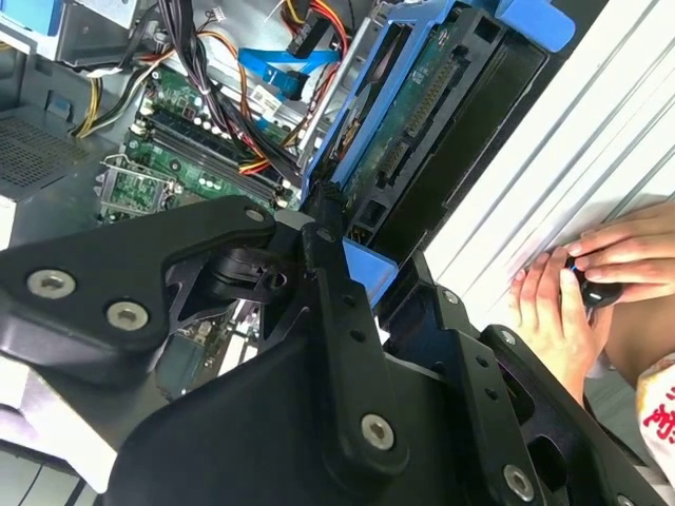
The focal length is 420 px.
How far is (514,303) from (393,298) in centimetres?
39.6

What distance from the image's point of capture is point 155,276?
0.07m

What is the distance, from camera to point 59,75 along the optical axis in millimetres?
385

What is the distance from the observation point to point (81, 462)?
61mm

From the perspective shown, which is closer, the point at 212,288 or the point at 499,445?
the point at 499,445

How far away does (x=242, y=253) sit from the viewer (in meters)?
0.10

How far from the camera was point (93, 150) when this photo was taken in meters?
0.39

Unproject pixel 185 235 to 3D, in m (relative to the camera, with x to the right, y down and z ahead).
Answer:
(-0.032, -0.003, 0.089)

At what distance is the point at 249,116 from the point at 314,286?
293mm

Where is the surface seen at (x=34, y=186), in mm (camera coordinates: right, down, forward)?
(-224, -48, 307)

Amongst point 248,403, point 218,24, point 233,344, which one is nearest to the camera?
point 248,403

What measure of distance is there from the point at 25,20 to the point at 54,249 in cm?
23.0

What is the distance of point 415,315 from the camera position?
0.13 m

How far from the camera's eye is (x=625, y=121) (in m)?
0.40

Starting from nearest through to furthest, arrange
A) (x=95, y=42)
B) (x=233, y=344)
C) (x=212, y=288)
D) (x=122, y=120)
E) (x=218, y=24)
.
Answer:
(x=212, y=288) → (x=95, y=42) → (x=218, y=24) → (x=122, y=120) → (x=233, y=344)

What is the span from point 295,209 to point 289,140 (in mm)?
96

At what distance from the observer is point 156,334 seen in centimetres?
6.5

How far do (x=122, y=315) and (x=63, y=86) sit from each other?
42.8 centimetres

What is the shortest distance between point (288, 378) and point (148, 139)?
1.257ft

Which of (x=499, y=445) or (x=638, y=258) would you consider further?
(x=638, y=258)

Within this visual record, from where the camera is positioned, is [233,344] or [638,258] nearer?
[638,258]

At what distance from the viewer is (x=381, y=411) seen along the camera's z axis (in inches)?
2.61

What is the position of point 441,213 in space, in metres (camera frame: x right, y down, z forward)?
(0.032, -0.011, 0.125)
